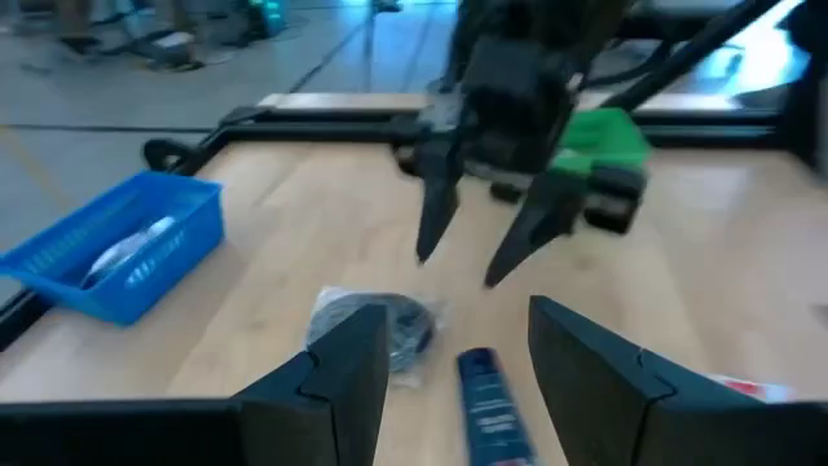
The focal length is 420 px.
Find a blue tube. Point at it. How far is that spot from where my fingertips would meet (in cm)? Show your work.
Where the fingertips would meet: at (456, 311), depth ≈ 11.0 cm
Blue tube: at (489, 401), depth ≈ 24.9 cm
Forward = object depth − fingertip depth = 24.9 − 11.0 = 13.9 cm
Right of the fingertips ≈ 3.3 cm
Down from the fingertips ≈ 7.9 cm
Total distance = √(forward² + right² + down²) = √(13.9² + 3.3² + 7.9²) = 16.3 cm
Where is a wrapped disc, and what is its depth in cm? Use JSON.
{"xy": [408, 329], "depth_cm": 31.5}
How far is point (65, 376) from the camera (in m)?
0.31
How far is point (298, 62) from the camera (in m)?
3.46
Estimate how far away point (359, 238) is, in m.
0.42
